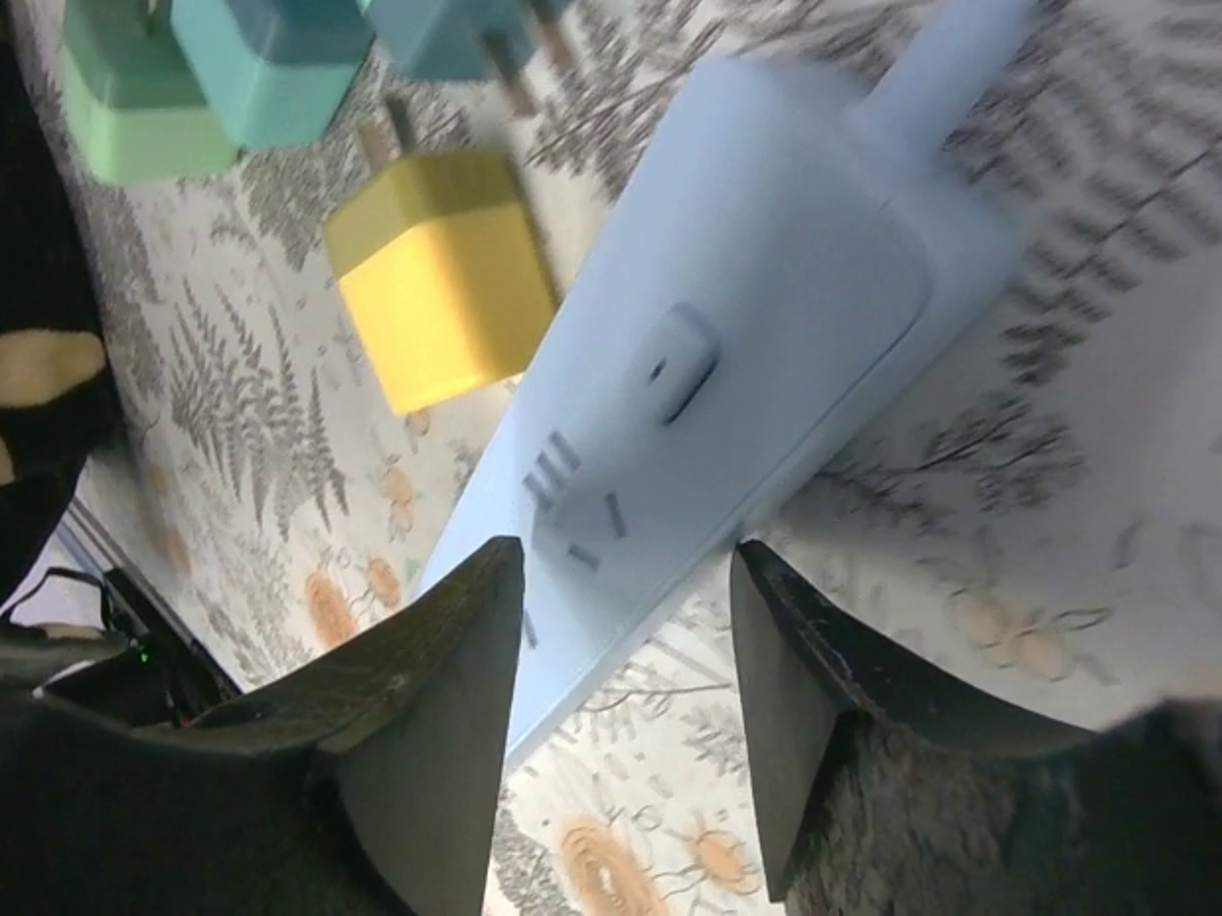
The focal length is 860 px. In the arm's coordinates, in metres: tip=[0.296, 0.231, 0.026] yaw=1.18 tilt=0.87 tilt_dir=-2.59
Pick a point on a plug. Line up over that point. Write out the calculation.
Plug: at (433, 249)
Spot straight below the gripper: (625, 556)
Error right in the image ~ -0.045 m
Error up in the image ~ 0.049 m
Image right, in the arm's axes = (cos(yaw), sin(yaw)) = (cos(1.18), sin(1.18)) = (0.381, 0.925)
Image up, in the arm's axes = (-sin(yaw), cos(yaw)) = (-0.925, 0.381)
Move = error right * image right + error up * image up = -0.045 * (0.381, 0.925) + 0.049 * (-0.925, 0.381) = (-0.062, -0.023) m
Target = tip + move = (0.296, 0.231) + (-0.062, -0.023) = (0.234, 0.208) m
Distance to move = sqrt((-0.062)**2 + (-0.023)**2) = 0.066 m
Already lined up (within 0.02 m)? 0.066 >= 0.02, so no
